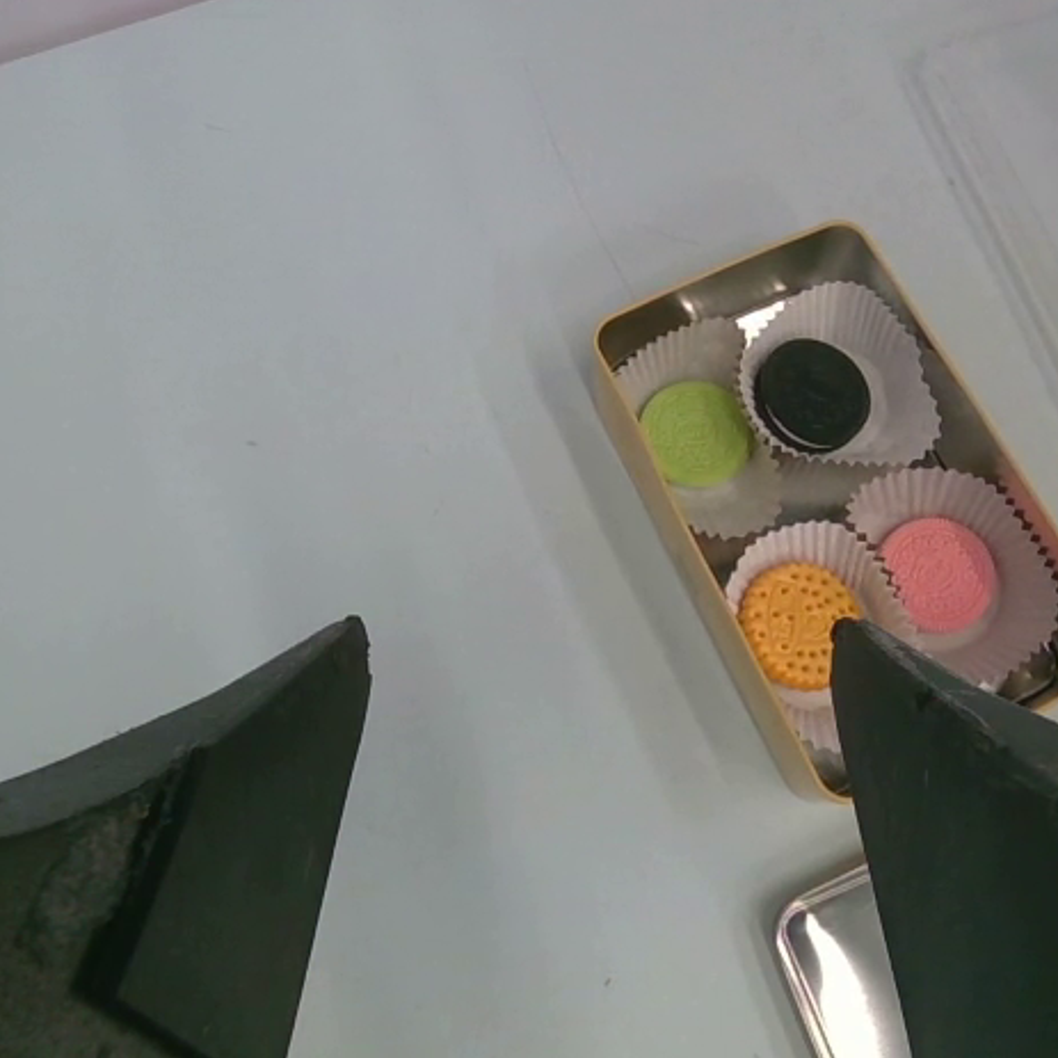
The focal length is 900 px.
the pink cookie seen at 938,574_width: 4 cm.
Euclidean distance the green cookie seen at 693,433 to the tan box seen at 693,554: 6 cm.
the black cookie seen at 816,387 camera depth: 35 cm.
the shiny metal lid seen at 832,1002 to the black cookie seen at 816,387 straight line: 22 cm.
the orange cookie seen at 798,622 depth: 32 cm.
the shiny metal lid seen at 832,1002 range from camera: 30 cm.
